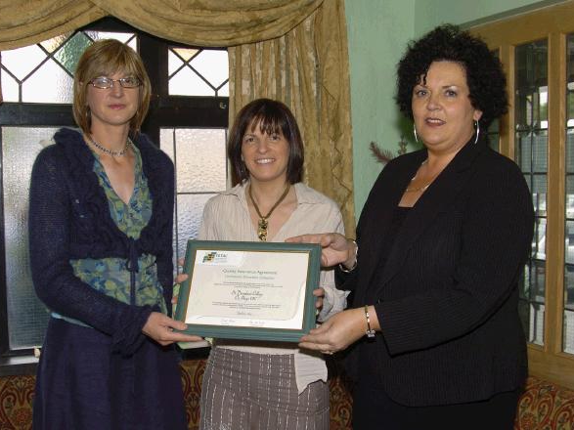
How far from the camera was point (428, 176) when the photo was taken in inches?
86.8

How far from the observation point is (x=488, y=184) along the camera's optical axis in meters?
1.93

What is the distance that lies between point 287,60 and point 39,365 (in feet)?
7.68

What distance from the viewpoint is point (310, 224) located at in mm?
2512

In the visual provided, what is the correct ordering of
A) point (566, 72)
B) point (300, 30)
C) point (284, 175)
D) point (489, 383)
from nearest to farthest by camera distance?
1. point (489, 383)
2. point (284, 175)
3. point (566, 72)
4. point (300, 30)

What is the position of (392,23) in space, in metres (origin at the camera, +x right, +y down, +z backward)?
(0.66, -1.19, -4.23)

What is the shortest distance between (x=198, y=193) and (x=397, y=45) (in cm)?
154

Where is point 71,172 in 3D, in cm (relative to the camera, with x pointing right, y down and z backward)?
(-67, -13, -212)

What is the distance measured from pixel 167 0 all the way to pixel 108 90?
4.86ft

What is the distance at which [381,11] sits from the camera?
4199mm

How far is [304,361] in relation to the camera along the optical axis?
2375 mm

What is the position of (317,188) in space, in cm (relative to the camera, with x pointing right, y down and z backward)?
(17, -15, -390)

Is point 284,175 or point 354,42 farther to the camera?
point 354,42

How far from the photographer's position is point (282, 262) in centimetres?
220

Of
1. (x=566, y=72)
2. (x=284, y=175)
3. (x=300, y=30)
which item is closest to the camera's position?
(x=284, y=175)

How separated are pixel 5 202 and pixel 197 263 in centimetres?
181

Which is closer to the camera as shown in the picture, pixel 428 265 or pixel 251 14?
pixel 428 265

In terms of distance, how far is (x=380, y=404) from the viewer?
2.11 metres

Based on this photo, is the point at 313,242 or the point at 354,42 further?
the point at 354,42

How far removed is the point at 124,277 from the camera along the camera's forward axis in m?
2.16

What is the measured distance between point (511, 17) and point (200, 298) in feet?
7.76

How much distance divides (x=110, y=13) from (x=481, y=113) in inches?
82.3

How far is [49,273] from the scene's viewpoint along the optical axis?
6.80 ft
